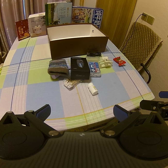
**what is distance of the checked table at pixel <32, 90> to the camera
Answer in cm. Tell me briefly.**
Approximately 37.0 cm.

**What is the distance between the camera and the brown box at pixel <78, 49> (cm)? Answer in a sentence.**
It's about 49.8 cm away.

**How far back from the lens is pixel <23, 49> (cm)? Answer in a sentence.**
It's about 55.4 cm away.

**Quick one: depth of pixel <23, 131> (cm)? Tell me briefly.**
5.4 cm from the camera.

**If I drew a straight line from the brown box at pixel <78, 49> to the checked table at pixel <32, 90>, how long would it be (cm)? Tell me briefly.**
Around 31.2 cm, point to point.

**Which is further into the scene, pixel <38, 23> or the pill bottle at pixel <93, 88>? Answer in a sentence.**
That would be pixel <38, 23>.

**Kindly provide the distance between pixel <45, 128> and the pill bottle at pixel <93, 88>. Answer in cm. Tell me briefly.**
approx 32.8 cm

